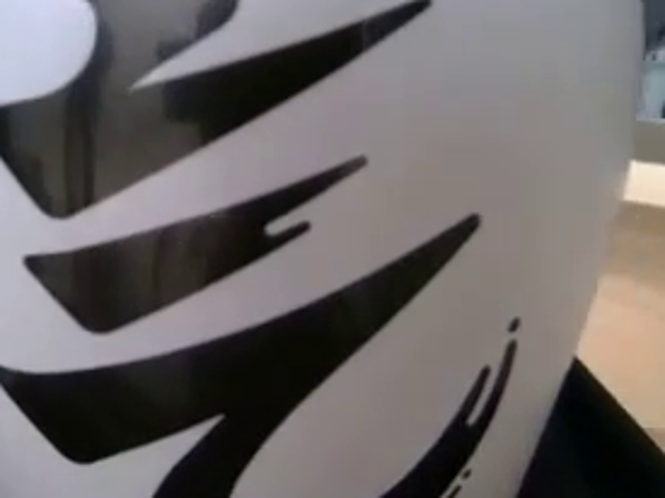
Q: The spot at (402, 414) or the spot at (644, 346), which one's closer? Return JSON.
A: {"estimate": "spot at (402, 414)"}
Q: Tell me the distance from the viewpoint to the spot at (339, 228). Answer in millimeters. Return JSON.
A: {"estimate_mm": 61}
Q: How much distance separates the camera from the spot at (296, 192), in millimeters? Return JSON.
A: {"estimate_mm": 59}
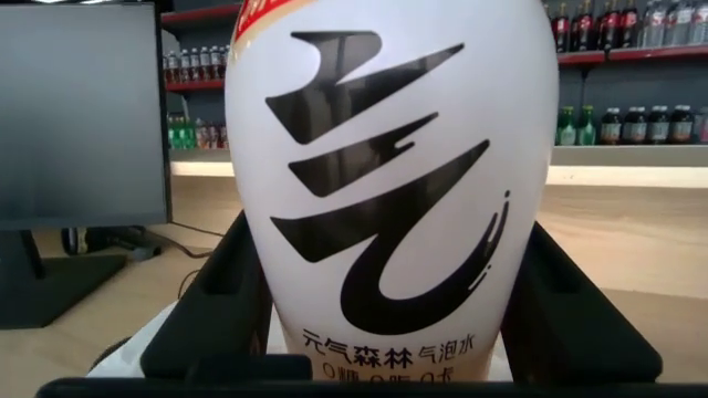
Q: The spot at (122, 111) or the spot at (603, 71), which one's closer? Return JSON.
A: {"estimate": "spot at (122, 111)"}
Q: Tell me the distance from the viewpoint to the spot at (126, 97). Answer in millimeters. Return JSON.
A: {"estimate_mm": 479}
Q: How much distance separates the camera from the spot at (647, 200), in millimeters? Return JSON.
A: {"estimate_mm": 429}
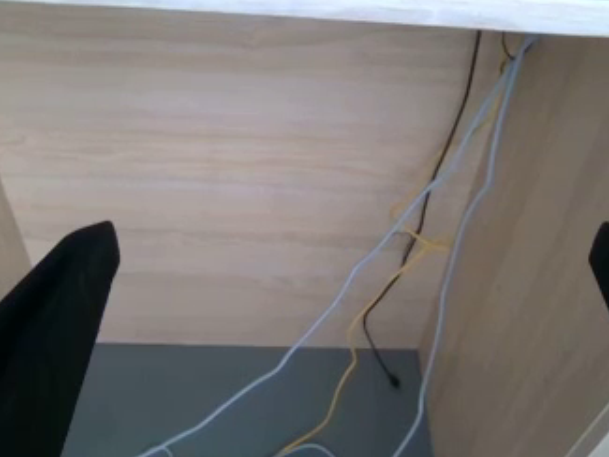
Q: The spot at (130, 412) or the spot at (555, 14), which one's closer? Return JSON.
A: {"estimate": "spot at (555, 14)"}
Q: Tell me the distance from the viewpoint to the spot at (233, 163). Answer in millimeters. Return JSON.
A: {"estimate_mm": 1003}
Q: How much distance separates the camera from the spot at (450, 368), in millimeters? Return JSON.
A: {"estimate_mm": 1096}
